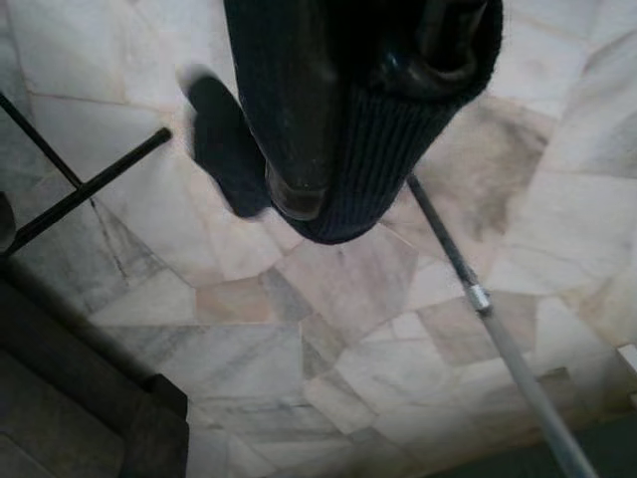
Prompt: In this picture, how far from the camera is the surface at (158, 166)? I need it in inches. Spell it out.
Response: twenty-nine inches

Prompt: What is the depth value of the floor located at (338, 349)? I need it in inches. Spell it out.
Response: thirty-nine inches

Prompt: How far does the surface at (530, 335) lie from the point of view of this shot? I need it in inches. Spell it out.
Response: thirty-nine inches

Prompt: Would you say the surface at (48, 80) sits under 40 inches away from the camera?
Response: yes

Prompt: Depth-wise, how much farther is the surface at (276, 296) than the surface at (131, 30)? I need it in inches. Spell it out.
Response: eleven inches

